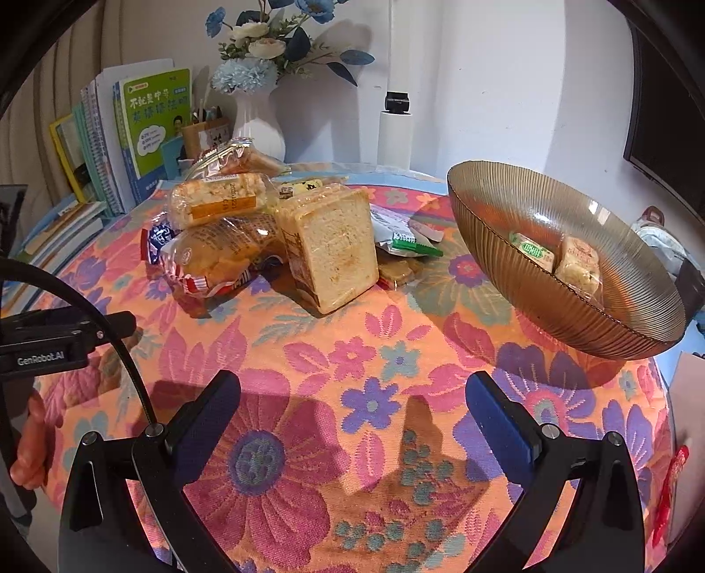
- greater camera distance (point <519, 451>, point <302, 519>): point <302, 519>
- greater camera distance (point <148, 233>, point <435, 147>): point <435, 147>
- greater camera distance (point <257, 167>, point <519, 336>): point <257, 167>
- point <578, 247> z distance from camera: 20 cm
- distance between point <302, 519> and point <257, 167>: 25 cm
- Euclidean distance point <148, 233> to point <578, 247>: 44 cm
